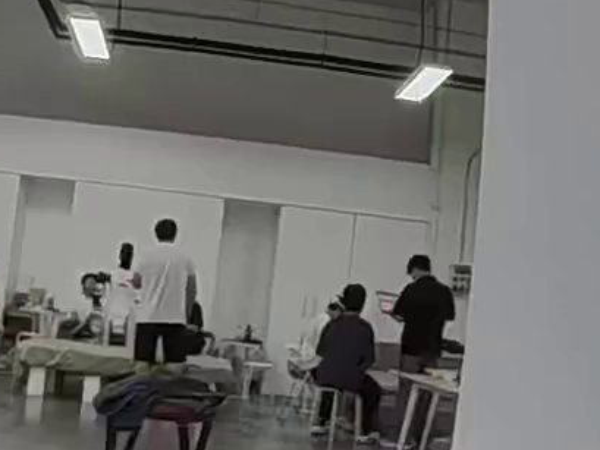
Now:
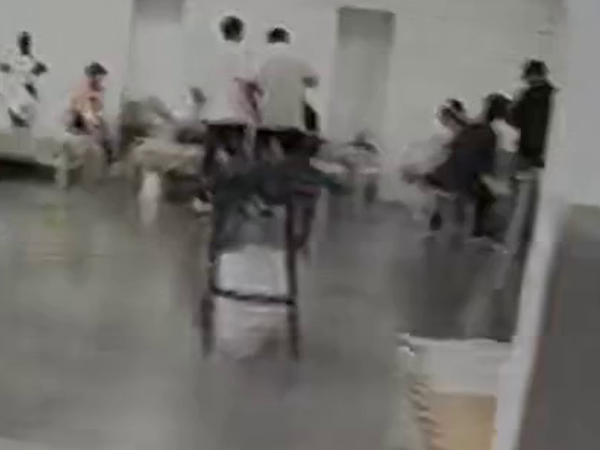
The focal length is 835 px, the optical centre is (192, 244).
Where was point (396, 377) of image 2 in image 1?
out of view
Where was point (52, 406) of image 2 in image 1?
out of view
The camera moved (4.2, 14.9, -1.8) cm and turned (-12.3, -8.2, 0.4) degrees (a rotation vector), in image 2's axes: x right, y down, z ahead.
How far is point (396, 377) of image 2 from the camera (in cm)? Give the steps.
Match in image 1: out of view, so can't triangulate
Estimated depth ≈ 303.3 cm
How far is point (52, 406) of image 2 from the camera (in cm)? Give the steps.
Match in image 1: out of view, so can't triangulate
Estimated depth ≈ 243.1 cm
